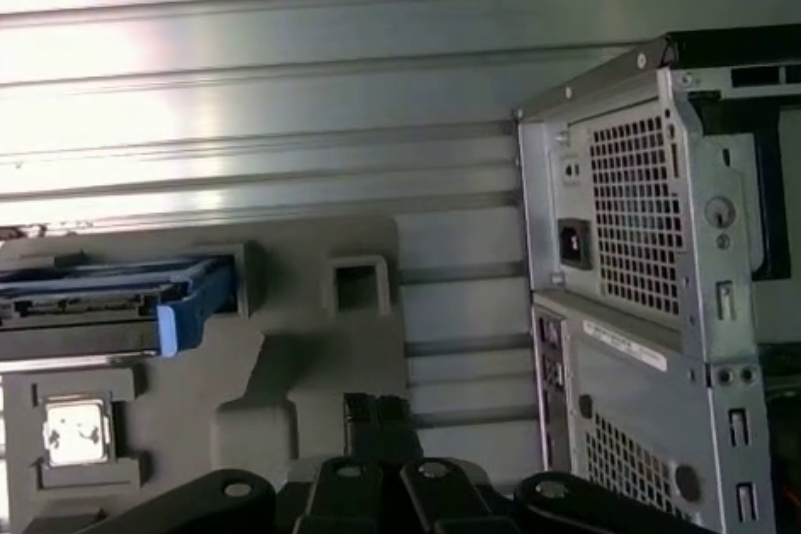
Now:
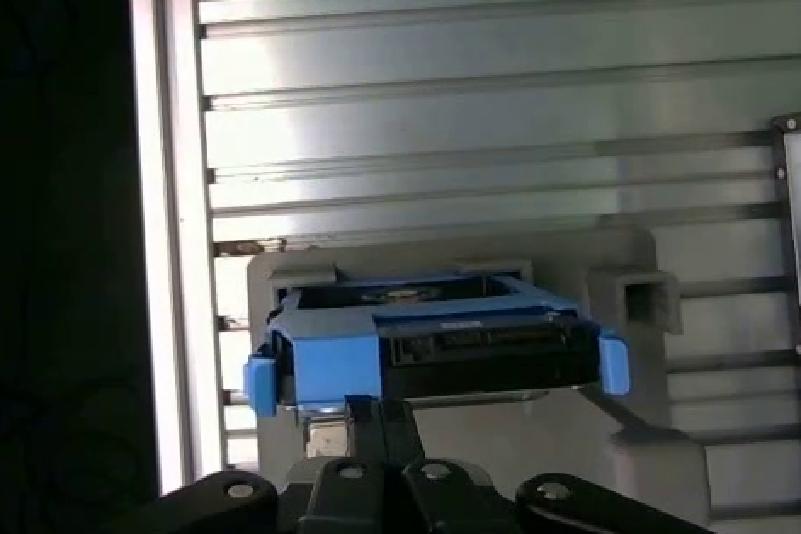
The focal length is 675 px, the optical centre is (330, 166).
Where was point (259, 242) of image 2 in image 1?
[19, 228]
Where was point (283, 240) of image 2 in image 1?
[42, 227]
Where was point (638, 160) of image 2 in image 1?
[384, 149]
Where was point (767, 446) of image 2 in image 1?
[505, 427]
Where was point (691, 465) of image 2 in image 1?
[274, 430]
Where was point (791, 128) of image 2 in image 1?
[520, 117]
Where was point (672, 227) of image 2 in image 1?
[416, 214]
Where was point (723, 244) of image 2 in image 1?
[466, 230]
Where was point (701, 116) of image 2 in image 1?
[446, 106]
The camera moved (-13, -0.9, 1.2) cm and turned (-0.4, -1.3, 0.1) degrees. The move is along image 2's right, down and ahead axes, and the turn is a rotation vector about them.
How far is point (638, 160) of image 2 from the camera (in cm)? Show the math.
Match in image 1: (384, 149)
Lens distortion: small
With the camera's turn undone = (384, 149) rotated by (0.4, 1.3, -0.1) degrees = (399, 144)
Parallax in x = 399 − 638 = -239 px
Pixels from centre = 399 − 330 = 69 px
Depth = (focal length × move right − pixels from centre × move ahead) ÷ parallax = (675 × (-13) − 69 × 1.2) ÷ (-239) = (-8775 − 82.8) ÷ (-239) = -8857.8 ÷ (-239) = 37.1 cm
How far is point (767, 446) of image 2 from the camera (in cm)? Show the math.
Match in image 1: (505, 427)
Lens distortion: small
With the camera's turn undone = (505, 427) rotated by (0.4, 1.3, -0.1) degrees = (521, 423)
Parallax in x = 521 − 767 = -246 px
Pixels from centre = 521 − 330 = 191 px
Depth = (focal length × move right − pixels from centre × move ahead) ÷ parallax = (675 × (-13) − 191 × 1.2) ÷ (-246) = (-8775 − 229.2) ÷ (-246) = -9004.2 ÷ (-246) = 36.6 cm
